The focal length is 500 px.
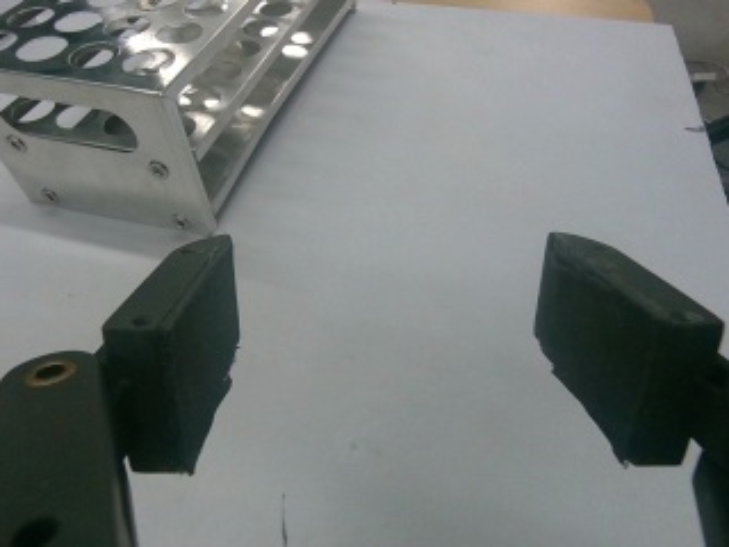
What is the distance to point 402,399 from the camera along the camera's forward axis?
0.176m

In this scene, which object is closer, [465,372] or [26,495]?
[26,495]

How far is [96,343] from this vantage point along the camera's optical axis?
7.51 inches

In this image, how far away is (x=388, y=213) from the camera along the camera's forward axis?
236 mm

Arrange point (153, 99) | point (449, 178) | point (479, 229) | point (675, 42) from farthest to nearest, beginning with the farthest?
point (675, 42) > point (449, 178) > point (479, 229) > point (153, 99)

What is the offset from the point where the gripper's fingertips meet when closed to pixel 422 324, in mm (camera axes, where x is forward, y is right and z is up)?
(84, 17, -14)

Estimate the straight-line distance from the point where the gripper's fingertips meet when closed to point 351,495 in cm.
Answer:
7.8

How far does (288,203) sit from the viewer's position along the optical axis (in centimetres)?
24.0

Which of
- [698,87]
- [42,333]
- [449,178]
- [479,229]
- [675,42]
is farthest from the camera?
[698,87]

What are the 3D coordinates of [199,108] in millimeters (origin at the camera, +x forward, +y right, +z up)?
(215, -73, 73)

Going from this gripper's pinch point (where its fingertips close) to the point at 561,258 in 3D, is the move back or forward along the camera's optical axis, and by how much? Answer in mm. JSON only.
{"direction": "back", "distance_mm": 18}

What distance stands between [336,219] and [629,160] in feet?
0.513

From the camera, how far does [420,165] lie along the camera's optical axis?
0.258 metres

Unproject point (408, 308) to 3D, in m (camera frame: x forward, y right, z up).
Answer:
(0.201, 0.018, -0.014)

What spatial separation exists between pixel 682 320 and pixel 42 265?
0.239m

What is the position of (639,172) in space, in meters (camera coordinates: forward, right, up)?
(0.252, 0.138, 0.051)

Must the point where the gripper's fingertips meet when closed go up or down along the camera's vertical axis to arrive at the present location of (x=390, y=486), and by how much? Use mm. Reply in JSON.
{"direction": "down", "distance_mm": 61}

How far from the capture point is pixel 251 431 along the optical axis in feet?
0.554

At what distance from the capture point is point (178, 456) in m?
0.074

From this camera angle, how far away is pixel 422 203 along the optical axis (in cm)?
24.0

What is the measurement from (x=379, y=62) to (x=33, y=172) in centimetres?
21.2

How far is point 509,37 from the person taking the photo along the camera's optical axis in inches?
13.54

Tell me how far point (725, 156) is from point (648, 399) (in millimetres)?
1667

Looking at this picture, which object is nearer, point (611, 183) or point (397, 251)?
point (397, 251)

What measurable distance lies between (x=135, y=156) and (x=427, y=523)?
172 millimetres

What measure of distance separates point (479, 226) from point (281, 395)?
4.63 inches

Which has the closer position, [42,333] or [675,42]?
[42,333]
